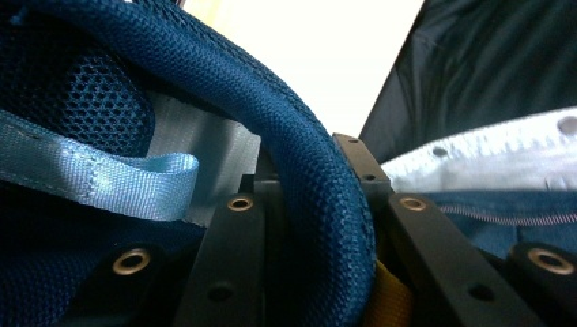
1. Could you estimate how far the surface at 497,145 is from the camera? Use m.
approximately 0.326m
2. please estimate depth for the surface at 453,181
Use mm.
approximately 351mm
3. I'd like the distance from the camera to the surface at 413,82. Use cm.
approximately 38.5cm
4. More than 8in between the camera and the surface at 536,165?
yes
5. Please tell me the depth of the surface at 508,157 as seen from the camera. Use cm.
approximately 32.2cm
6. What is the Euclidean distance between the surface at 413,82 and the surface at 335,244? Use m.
approximately 0.369m
